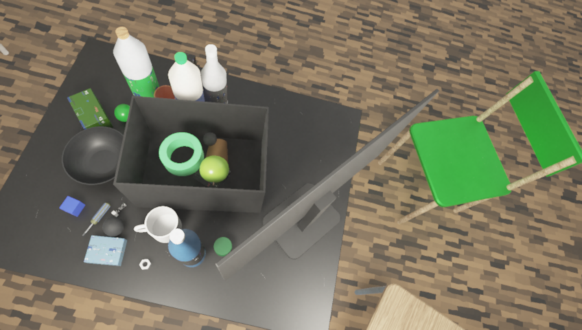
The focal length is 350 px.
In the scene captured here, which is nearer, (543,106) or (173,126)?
(173,126)

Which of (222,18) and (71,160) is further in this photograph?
(222,18)

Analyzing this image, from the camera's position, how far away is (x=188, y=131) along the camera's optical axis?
1154mm

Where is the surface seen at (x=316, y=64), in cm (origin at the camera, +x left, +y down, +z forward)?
(-17.2, -69.0, 238.9)

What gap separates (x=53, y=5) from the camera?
2262 mm

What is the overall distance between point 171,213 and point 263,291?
36.0 centimetres

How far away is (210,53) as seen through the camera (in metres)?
0.961

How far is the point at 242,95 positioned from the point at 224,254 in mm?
573

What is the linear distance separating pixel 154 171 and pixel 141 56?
35.4cm

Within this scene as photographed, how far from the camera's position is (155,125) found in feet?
3.665

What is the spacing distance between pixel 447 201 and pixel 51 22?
256.5 cm

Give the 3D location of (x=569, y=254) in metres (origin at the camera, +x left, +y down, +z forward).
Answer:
(-1.707, 0.544, 2.132)

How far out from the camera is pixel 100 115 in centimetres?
109.7

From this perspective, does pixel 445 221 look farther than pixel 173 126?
Yes

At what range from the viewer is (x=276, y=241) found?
1.089 meters

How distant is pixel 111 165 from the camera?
1105mm

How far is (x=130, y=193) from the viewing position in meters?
0.940
